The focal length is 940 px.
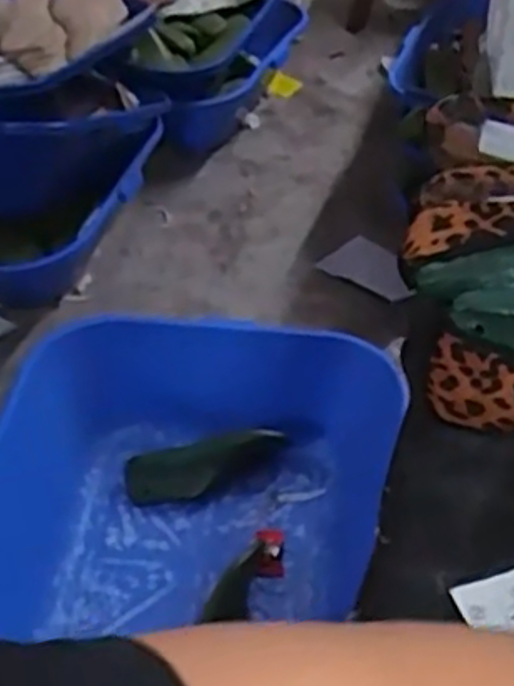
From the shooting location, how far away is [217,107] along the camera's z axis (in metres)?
1.887

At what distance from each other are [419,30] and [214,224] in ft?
1.802

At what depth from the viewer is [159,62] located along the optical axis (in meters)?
1.756

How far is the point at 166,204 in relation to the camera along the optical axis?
1.768 meters

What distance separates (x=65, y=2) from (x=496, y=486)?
1.331 metres

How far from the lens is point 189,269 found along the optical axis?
169.0 cm

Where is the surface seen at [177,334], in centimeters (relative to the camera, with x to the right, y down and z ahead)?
(-10.9, -1.2, 134.2)

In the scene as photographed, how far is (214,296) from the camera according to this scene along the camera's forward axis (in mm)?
1676

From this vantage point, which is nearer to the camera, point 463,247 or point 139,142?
point 463,247

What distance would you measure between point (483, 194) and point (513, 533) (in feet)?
0.731

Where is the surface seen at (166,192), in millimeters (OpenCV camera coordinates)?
(-170, -287, 1823)

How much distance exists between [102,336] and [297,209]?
0.669 metres

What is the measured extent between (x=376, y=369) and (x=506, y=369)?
2.657 feet

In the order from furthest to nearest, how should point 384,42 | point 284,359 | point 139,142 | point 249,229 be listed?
point 384,42 → point 249,229 → point 139,142 → point 284,359

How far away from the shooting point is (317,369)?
1324 mm

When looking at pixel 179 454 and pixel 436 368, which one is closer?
pixel 436 368

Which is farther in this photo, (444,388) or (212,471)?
(212,471)

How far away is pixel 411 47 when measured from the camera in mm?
1703

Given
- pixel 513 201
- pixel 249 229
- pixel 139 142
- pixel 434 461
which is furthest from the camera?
pixel 249 229

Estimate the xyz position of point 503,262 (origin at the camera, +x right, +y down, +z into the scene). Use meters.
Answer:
(0.142, -0.046, 0.531)

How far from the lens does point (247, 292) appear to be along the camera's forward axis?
1.688 m

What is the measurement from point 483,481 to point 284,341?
0.840 meters

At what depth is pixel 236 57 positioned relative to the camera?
197.9 centimetres
